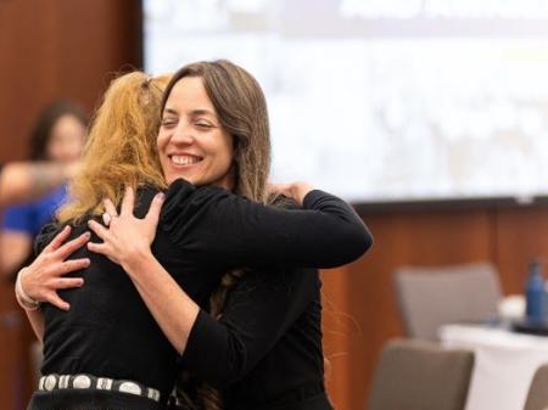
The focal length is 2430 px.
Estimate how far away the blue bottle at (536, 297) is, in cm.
961.4
